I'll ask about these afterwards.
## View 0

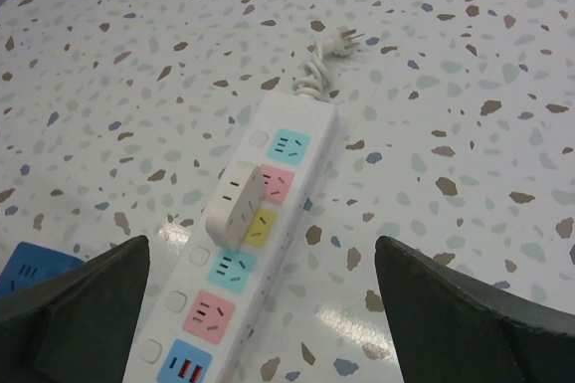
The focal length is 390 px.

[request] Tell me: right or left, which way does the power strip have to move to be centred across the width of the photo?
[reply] right
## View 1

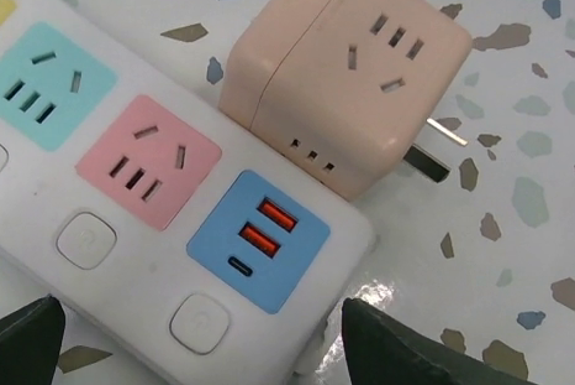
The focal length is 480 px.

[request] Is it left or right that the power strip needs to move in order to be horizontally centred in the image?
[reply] right
